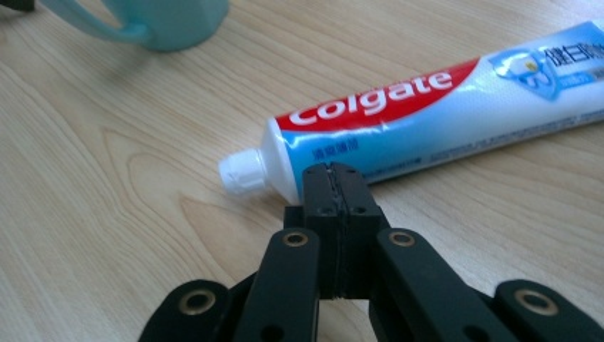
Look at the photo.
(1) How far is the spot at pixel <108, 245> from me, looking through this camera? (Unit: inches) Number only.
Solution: 5.6
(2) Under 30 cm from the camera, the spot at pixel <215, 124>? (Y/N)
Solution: Y
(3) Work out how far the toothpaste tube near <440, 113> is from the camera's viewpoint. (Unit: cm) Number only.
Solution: 12.0
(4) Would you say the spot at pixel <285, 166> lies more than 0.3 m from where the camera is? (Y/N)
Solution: N
